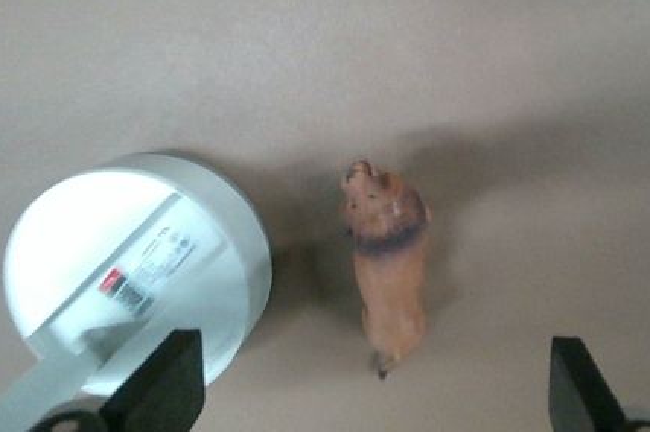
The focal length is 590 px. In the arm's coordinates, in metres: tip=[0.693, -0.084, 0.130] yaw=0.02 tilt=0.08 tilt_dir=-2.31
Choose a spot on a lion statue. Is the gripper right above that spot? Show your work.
Lion statue: at (387, 270)
Spot straight below the gripper: (398, 276)
Gap right in the image ≈ -0.004 m
Gap up in the image ≈ 0.003 m
Image right, in the arm's axes = (cos(yaw), sin(yaw)) = (cos(0.02), sin(0.02)) = (1.000, 0.020)
Image up, in the arm's axes = (-sin(yaw), cos(yaw)) = (-0.020, 1.000)
Move = gap right · image right + gap up · image up = -0.004 · (1.000, 0.020) + 0.003 · (-0.020, 1.000) = (-0.004, 0.003) m
Target = tip + move = (0.693, -0.084) + (-0.004, 0.003) = (0.689, -0.081) m
Distance to move = √((-0.004)² + 0.003²) = 0.005 m
Lined up (within 0.02 m)? 0.005 < 0.02, so yes
